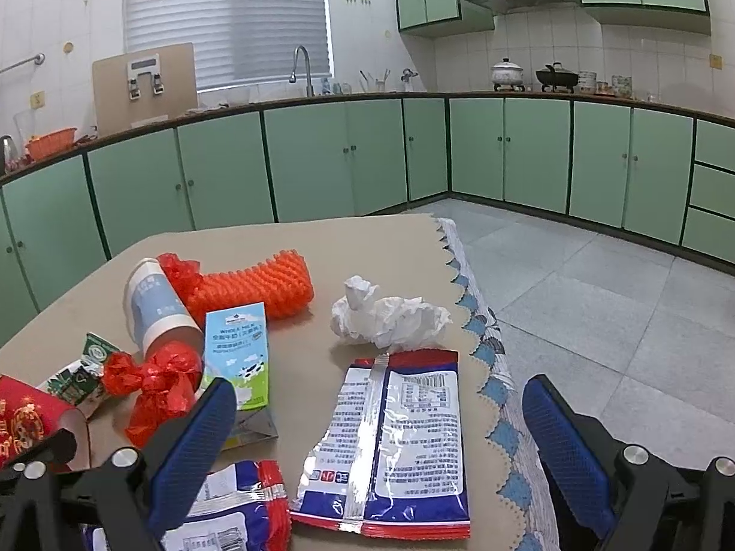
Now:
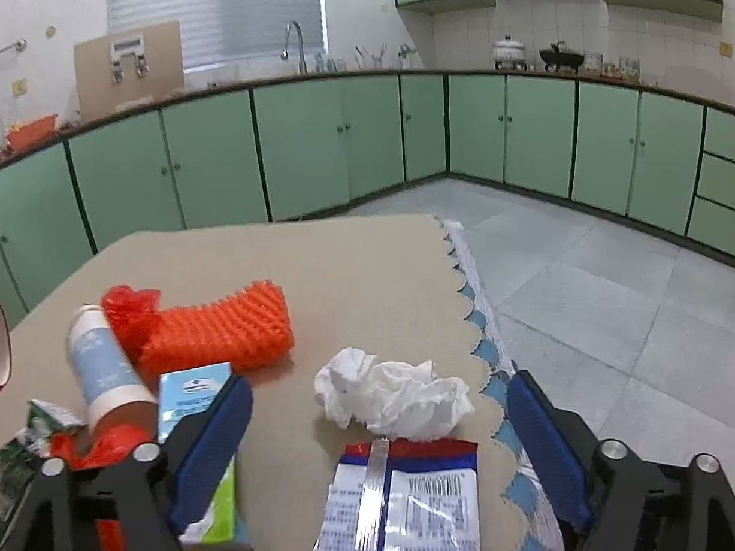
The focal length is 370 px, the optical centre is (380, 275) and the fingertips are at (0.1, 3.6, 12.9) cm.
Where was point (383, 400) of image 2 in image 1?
[383, 317]
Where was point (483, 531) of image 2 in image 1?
[463, 416]
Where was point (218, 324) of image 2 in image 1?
[253, 281]
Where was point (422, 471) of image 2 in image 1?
[414, 373]
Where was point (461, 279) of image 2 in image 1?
[450, 256]
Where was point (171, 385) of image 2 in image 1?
[215, 319]
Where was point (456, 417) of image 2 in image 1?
[439, 326]
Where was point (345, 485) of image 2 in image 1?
[354, 379]
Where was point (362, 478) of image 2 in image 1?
[367, 376]
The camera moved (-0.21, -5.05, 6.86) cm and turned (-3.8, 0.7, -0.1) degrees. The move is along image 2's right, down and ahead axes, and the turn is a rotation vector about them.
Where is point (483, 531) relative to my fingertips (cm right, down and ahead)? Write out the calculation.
Same point in image 1: (463, 416)
Lens distortion: too large to triangulate
Depth ≈ 13.7 cm
Right of the camera ≈ 4.8 cm
Down from the camera ≈ 11.9 cm
Offset = (right, down, depth) - fingertips = (4.8, 11.9, 13.7) - (0.1, 3.6, 12.9) = (4.7, 8.3, 0.8) cm
Between the fingers? no
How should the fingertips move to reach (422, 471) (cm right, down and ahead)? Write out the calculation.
Same point in image 1: (414, 373)
Lens distortion: too large to triangulate
Depth ≈ 16.2 cm
Right of the camera ≈ 2.0 cm
Down from the camera ≈ 9.6 cm
Offset = (right, down, depth) - fingertips = (2.0, 9.6, 16.2) - (0.1, 3.6, 12.9) = (1.9, 6.0, 3.3) cm
Between the fingers? no
